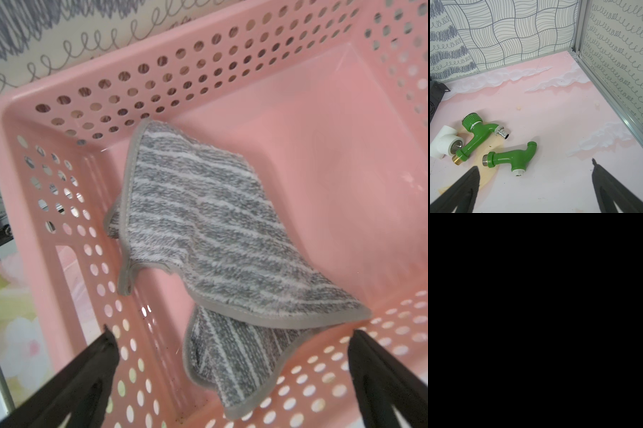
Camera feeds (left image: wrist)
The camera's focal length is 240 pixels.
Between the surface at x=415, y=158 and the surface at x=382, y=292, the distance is 13.5 centimeters.
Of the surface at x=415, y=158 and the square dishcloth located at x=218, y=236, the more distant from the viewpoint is the surface at x=415, y=158.
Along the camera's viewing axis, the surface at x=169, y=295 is 22.0 centimeters out.
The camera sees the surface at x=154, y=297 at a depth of 22.1 centimeters.
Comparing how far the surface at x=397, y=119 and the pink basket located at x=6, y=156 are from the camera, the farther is the surface at x=397, y=119.
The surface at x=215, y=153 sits 18.2 centimeters from the camera.
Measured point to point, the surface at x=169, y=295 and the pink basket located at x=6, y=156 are 14.8 centimeters apart.
